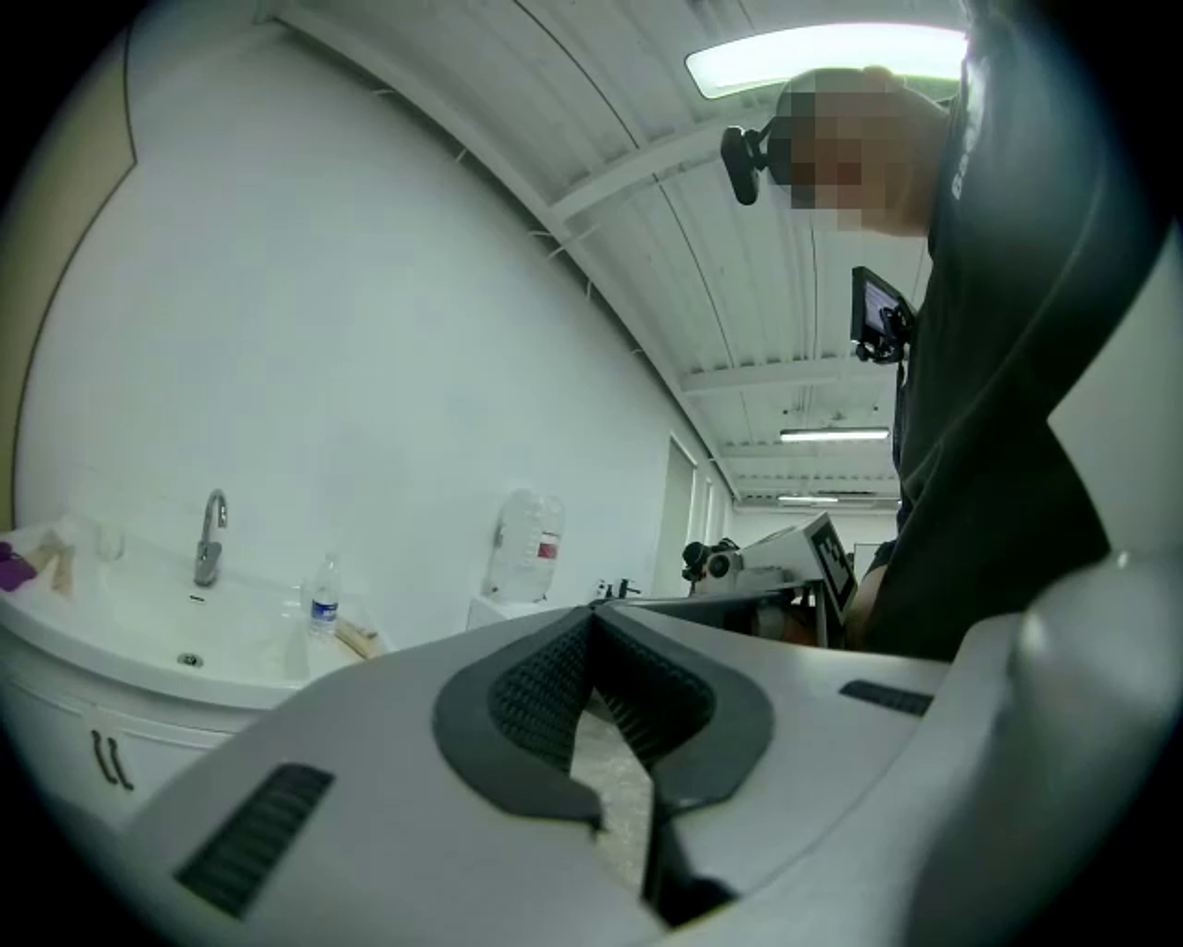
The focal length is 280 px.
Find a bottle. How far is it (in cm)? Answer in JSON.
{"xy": [524, 561], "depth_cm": 103.6}
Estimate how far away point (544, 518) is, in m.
1.111
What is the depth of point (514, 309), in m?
1.255
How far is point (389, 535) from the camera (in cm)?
81.0
